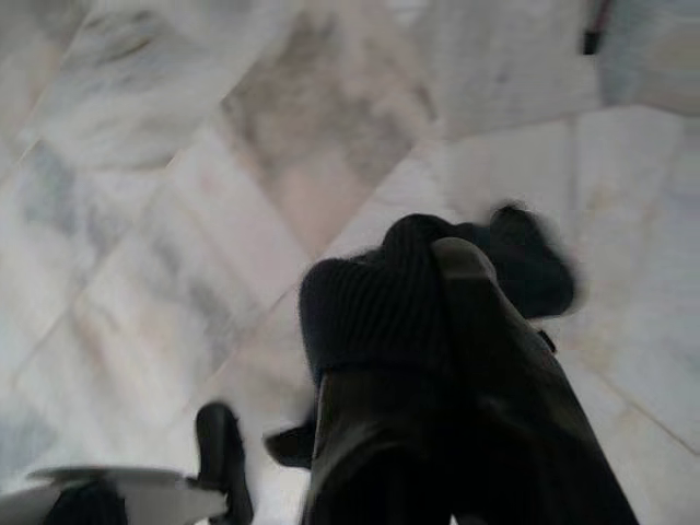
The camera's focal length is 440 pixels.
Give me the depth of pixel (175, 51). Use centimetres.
78.7 cm
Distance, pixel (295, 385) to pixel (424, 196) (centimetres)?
33.9 cm
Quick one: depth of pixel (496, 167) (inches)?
25.3 in
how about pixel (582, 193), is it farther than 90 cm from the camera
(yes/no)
No
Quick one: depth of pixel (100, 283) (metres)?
0.730 m
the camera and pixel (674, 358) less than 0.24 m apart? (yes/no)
No
